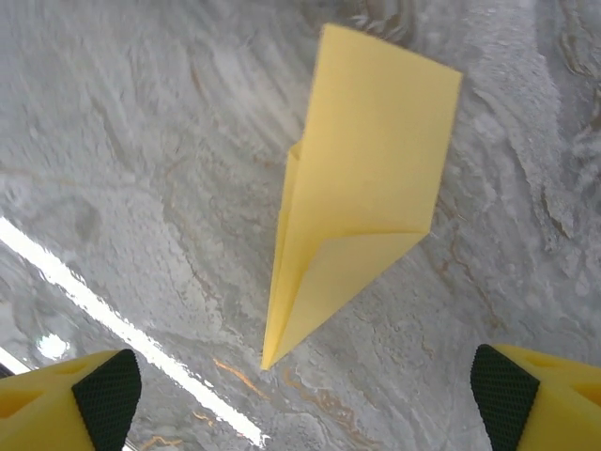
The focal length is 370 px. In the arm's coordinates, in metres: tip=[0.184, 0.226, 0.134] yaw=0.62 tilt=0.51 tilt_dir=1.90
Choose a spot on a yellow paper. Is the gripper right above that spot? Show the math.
Yellow paper: at (363, 169)
Spot straight below the gripper: (272, 298)
Gap right in the image ≈ 0.052 m
Gap up in the image ≈ 0.071 m
Image right, in the arm's axes = (cos(yaw), sin(yaw)) = (cos(0.62), sin(0.62)) = (0.814, 0.581)
Image up, in the arm's axes = (-sin(yaw), cos(yaw)) = (-0.581, 0.814)
Move = gap right · image right + gap up · image up = 0.052 · (0.814, 0.581) + 0.071 · (-0.581, 0.814) = (0.001, 0.088) m
Goal = tip + move = (0.184, 0.226) + (0.001, 0.088) = (0.185, 0.314) m
Length of the move = √(0.001² + 0.088²) = 0.088 m
Lined up (within 0.02 m)? 0.088 ≥ 0.02, so no
